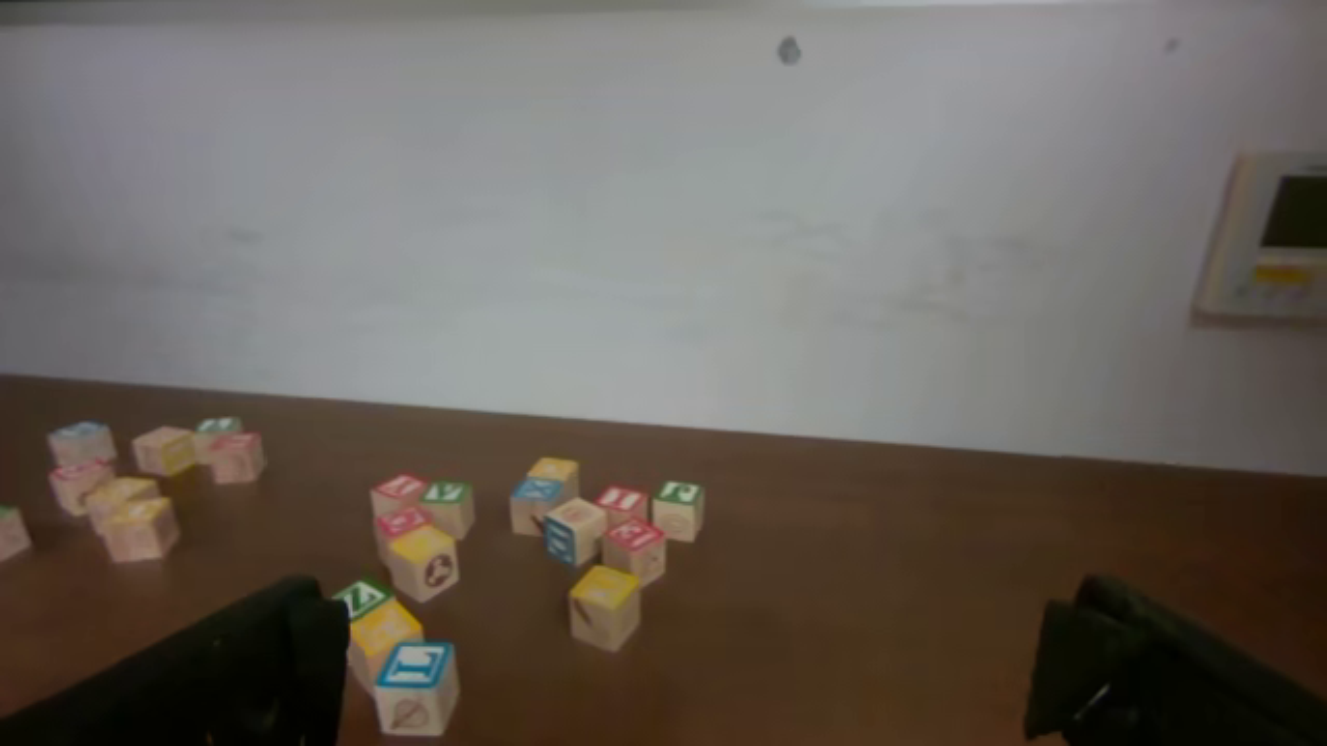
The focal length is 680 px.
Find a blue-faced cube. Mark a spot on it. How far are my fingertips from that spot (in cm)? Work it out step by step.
Where the fingertips would meet: pixel (656, 618), depth ≈ 9.5 cm
Blue-faced cube: pixel (417, 693), depth ≈ 31.3 cm
Ahead = object depth - fingertip depth = 31.3 - 9.5 = 21.8 cm
Right of the fingertips ≈ -11.2 cm
Down from the fingertips ≈ 11.6 cm
Distance = √(ahead² + right² + down²) = √(21.8² + (-11.2)² + 11.6²) = 27.1 cm
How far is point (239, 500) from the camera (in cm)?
52.4
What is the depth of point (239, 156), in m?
0.643
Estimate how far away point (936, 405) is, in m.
0.612
